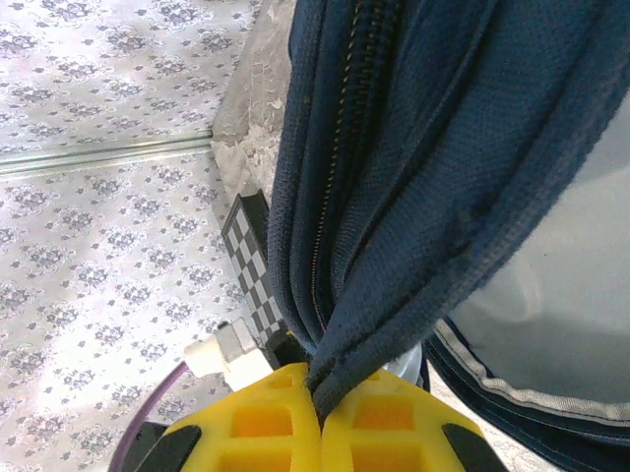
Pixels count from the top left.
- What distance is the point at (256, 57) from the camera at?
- roughly 22.2 in
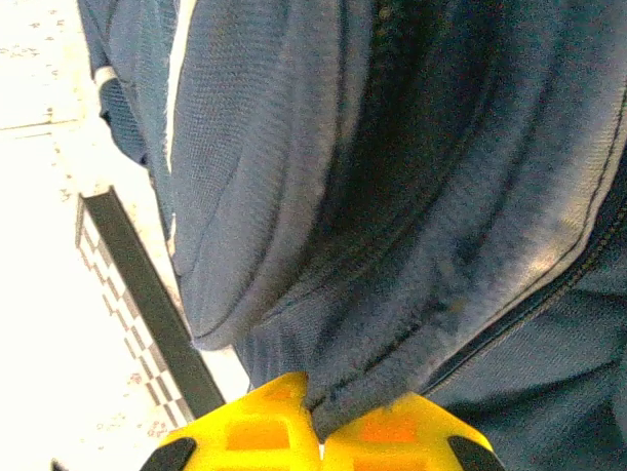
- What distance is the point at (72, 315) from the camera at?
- roughly 27.0 in
